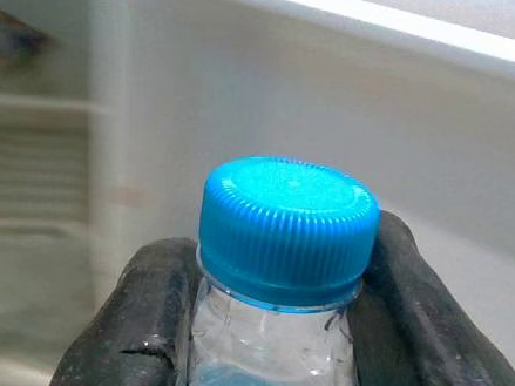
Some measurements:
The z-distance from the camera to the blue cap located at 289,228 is 7 centimetres.
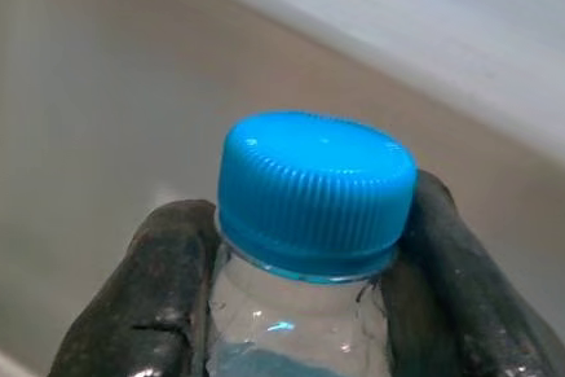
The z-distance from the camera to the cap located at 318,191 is 7 centimetres.
